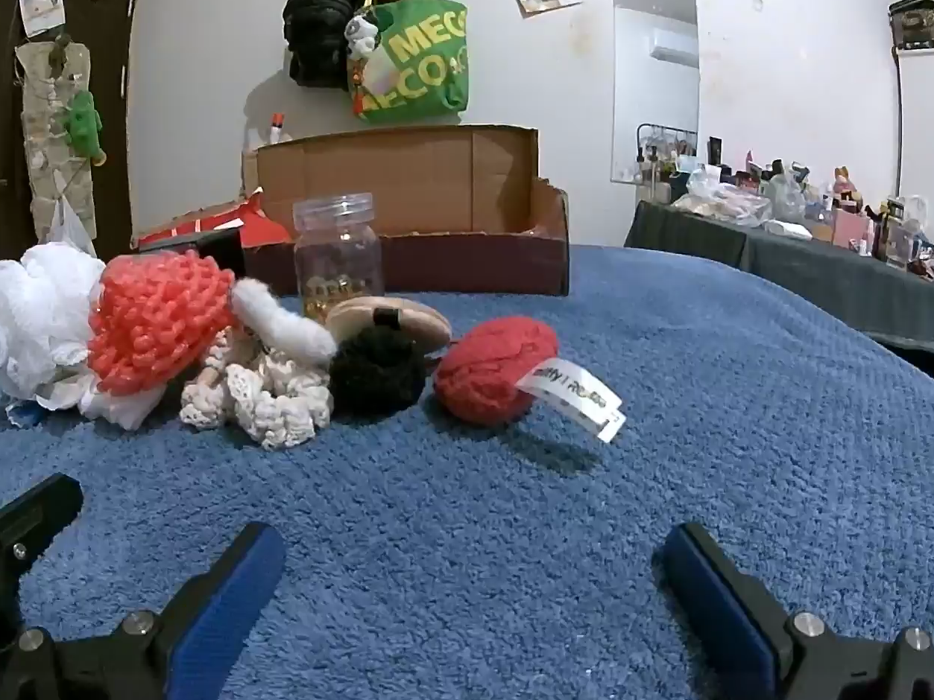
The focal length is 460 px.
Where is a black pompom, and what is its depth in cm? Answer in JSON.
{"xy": [379, 368], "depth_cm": 15.3}
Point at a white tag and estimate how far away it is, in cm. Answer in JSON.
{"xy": [557, 382], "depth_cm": 13.3}
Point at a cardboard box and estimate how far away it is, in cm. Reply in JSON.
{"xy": [466, 217], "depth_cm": 51.9}
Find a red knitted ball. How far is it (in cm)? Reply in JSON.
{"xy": [482, 366], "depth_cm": 14.8}
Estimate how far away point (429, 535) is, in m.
0.11
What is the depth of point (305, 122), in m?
1.18
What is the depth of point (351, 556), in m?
0.10
